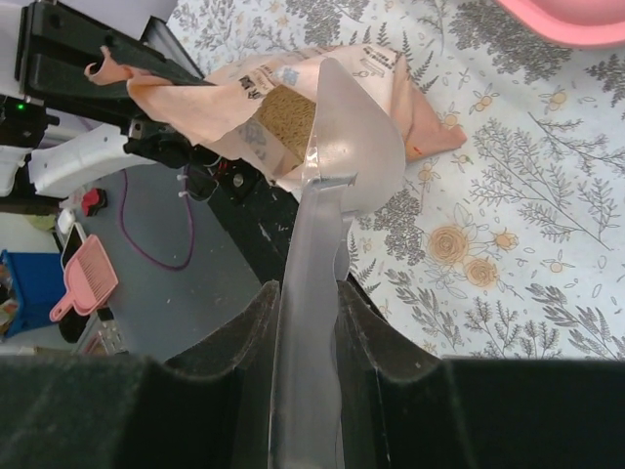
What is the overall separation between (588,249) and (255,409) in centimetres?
35.1

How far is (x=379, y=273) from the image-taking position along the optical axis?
0.441 m

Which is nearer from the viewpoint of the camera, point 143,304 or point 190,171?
point 190,171

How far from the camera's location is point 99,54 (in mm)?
267

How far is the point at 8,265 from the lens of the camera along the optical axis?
2.001 meters

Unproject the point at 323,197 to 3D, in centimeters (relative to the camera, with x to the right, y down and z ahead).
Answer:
(0.5, -1.7, 16.4)

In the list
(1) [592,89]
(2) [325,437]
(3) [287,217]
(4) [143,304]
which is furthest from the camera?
(4) [143,304]

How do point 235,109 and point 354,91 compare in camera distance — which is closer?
point 354,91

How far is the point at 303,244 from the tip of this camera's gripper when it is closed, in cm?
1.7

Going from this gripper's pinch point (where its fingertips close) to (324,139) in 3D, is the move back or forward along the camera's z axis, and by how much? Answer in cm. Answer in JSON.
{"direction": "forward", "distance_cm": 2.1}

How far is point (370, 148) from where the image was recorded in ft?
0.576

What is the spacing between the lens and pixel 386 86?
313 mm

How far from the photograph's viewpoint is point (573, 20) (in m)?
0.260

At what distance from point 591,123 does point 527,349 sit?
0.206 meters

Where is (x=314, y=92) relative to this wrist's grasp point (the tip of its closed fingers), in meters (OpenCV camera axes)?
(0.003, -0.126, 0.130)

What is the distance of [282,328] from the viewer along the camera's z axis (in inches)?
5.28

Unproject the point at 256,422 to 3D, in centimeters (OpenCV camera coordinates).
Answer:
(-1.2, 3.9, 8.1)

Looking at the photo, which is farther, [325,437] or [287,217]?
[287,217]

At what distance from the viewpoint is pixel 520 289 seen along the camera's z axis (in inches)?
14.02

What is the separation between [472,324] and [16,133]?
1.590 ft

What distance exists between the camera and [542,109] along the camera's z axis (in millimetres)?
344

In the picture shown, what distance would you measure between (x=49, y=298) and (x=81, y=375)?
8.084ft

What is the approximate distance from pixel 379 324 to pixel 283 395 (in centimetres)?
4.6

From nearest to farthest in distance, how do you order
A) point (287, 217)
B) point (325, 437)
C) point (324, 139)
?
point (325, 437)
point (324, 139)
point (287, 217)

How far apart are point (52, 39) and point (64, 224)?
0.773 metres

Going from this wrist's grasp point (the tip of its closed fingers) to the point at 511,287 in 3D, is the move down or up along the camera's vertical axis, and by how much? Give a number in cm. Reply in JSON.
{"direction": "down", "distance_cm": 2.7}

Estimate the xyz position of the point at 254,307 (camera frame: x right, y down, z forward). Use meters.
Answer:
(-0.017, 0.020, 0.111)
